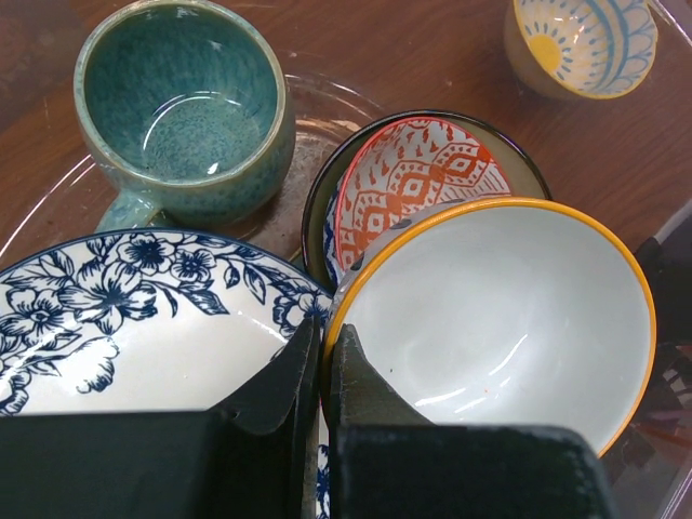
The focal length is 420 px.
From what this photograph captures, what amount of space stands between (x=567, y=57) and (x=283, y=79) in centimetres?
26.6

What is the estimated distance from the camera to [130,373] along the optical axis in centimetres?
18.9

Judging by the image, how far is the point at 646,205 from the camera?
360mm

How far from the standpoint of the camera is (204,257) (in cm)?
18.6

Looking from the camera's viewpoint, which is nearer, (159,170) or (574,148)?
(159,170)

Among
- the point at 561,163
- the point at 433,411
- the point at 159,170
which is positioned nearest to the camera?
the point at 433,411

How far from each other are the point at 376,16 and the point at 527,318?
25.9cm

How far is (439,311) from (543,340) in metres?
0.043

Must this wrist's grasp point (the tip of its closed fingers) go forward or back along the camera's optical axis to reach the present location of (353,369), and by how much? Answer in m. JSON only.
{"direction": "back", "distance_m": 0.050}

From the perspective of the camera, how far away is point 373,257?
0.401 ft

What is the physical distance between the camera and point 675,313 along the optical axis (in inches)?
12.39

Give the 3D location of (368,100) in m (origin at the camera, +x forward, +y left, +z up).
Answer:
(0.307, -0.011, 0.119)

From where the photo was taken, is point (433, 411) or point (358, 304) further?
point (433, 411)

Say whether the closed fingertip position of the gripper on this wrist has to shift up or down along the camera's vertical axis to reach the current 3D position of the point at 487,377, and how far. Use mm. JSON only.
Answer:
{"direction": "down", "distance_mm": 25}

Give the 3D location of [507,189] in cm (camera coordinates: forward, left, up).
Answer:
(22.9, -8.4, 4.0)

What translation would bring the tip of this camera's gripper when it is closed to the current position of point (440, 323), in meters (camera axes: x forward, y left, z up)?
(0.029, -0.045, -0.001)

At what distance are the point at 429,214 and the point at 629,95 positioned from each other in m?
0.357

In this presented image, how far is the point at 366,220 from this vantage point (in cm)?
23.3

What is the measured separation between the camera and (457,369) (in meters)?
0.182

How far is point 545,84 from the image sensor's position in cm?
29.5

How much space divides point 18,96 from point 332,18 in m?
0.204

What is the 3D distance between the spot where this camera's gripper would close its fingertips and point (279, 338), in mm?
57

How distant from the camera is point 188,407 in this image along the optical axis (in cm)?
19.3

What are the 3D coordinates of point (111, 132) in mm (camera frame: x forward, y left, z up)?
(216, 124, 68)

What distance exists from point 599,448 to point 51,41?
316mm

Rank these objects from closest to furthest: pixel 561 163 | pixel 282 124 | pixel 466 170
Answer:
pixel 282 124
pixel 466 170
pixel 561 163
